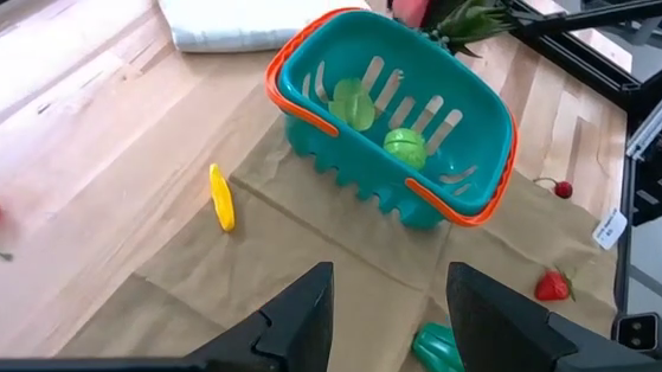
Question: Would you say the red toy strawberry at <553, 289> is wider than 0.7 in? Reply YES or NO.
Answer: YES

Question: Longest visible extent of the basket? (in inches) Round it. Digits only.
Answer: 10

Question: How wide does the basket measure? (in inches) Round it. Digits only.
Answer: 6

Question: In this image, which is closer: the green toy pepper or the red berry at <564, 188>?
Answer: green toy pepper

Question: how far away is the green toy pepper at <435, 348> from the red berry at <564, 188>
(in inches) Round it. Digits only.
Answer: 12

